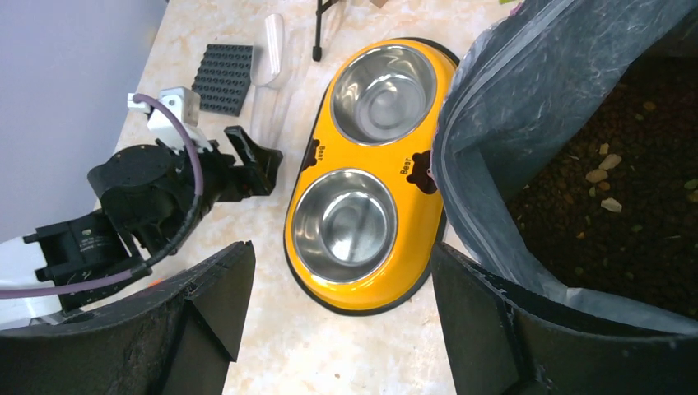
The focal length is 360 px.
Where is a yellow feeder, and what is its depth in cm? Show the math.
Position in the image: (365, 217)
Edge pixels: (338, 311), (419, 38)
Size in the image = √((419 − 338)² + (311 − 38)²) = 285 px
Physical size ≈ 36.0 cm
Distance = focal length × physical size ÷ size in the image = 360 × 36.0 ÷ 285 = 45.5 cm
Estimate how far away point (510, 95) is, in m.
0.152
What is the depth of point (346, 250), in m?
0.458
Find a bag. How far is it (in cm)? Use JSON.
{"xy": [542, 69], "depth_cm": 15.0}
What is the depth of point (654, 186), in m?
0.263
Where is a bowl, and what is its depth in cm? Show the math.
Position in the image: (383, 92)
Edge pixels: (340, 130), (427, 60)
Size in the image = √((427 − 340)² + (130 − 60)²) = 112 px
Physical size ≈ 13.8 cm
Distance = focal length × physical size ÷ size in the image = 360 × 13.8 ÷ 112 = 44.4 cm
